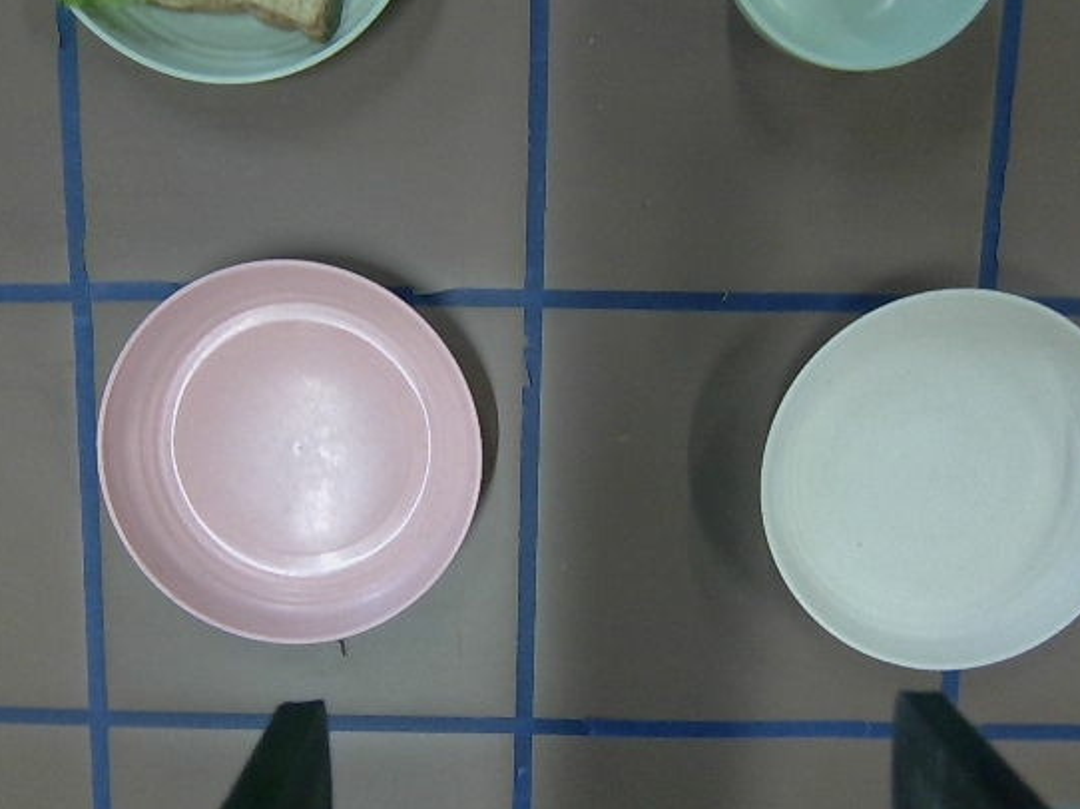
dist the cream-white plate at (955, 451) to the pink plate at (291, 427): 36 cm
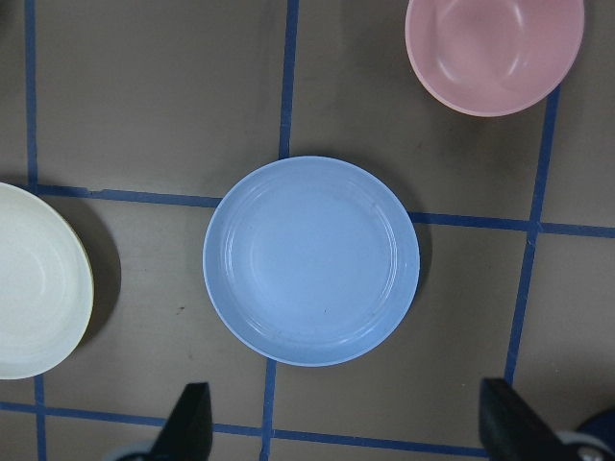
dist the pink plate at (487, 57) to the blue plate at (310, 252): 24 cm
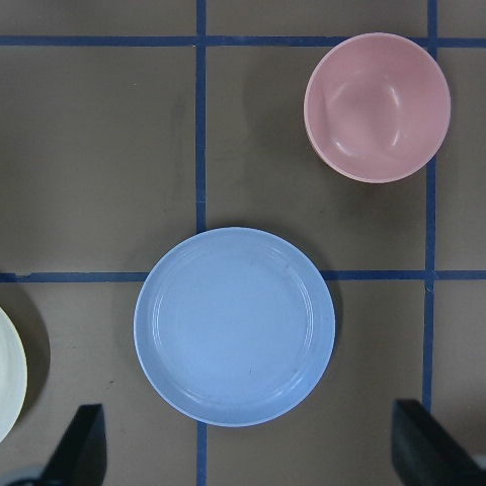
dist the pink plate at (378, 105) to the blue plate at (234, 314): 26 cm
